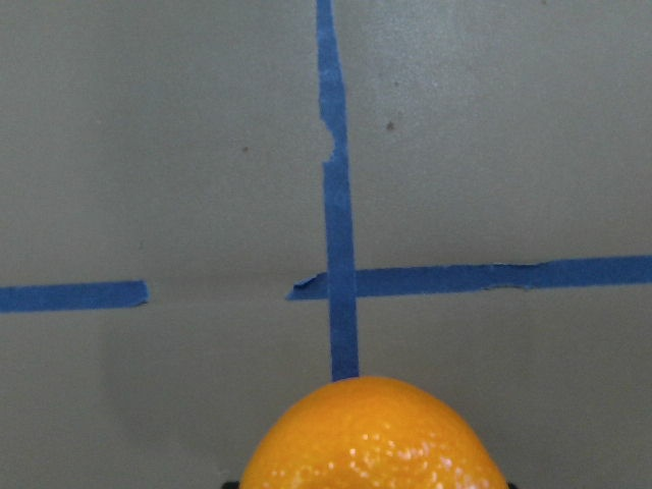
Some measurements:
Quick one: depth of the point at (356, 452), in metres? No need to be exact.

0.13 metres

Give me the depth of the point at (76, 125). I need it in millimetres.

185 millimetres

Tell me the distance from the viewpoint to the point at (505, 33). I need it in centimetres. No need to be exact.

18 centimetres

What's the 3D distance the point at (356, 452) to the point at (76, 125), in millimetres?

159 millimetres

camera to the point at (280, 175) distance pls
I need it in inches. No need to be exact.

7 inches

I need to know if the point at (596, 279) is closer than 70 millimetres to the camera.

nope

